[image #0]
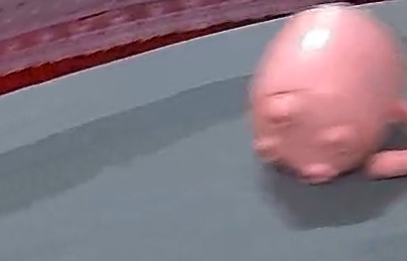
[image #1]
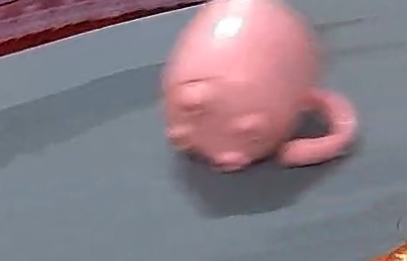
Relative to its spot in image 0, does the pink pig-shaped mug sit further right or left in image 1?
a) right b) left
b) left
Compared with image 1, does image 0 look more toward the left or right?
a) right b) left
b) left
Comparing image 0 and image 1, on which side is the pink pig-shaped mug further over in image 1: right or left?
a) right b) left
b) left
